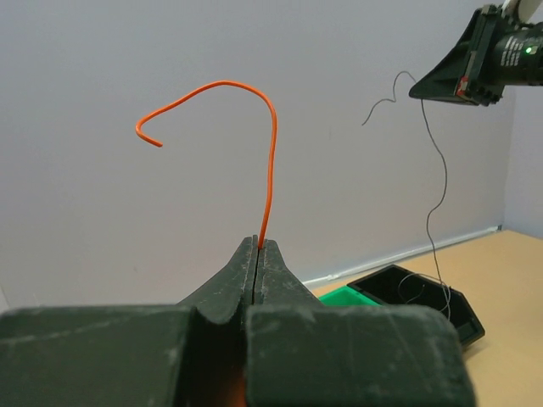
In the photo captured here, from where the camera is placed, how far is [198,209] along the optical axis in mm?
645

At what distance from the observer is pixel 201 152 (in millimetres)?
618

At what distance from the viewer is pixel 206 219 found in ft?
2.151

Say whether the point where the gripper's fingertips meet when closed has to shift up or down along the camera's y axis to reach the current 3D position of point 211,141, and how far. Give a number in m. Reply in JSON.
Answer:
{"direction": "up", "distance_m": 0.141}

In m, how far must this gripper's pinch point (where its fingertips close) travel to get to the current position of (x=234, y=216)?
0.529

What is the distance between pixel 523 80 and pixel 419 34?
1.402ft

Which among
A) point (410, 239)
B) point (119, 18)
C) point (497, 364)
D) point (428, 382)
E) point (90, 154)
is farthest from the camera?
point (410, 239)

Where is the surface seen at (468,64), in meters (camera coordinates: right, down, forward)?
(0.218, -0.161, 0.368)

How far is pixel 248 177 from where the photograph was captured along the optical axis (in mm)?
661

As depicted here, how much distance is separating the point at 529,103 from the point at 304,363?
1.042 metres

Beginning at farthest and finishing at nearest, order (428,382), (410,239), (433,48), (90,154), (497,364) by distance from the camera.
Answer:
(410,239), (433,48), (90,154), (497,364), (428,382)

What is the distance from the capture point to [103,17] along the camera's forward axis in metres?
0.509

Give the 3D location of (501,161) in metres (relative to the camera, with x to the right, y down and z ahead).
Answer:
(0.608, -0.125, 0.879)

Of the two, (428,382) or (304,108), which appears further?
(304,108)

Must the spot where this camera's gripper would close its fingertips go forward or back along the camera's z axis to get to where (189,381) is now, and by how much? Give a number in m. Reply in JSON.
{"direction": "back", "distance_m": 0.108}

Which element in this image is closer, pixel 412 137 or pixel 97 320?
pixel 97 320

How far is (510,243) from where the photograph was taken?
2.700 feet

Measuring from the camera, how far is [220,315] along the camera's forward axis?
0.215 ft

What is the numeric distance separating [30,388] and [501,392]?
0.563m

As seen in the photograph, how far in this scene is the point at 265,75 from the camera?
2.022 ft

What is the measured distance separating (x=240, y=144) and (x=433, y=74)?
349 mm

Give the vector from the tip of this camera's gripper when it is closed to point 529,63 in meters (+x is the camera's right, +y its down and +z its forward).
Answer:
(0.263, -0.162, 0.181)

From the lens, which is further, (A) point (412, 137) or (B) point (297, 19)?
(A) point (412, 137)

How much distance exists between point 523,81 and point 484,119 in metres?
0.548

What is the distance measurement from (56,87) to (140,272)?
0.348 meters

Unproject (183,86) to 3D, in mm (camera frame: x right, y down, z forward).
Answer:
(-157, -211, 576)

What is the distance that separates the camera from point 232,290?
87 millimetres
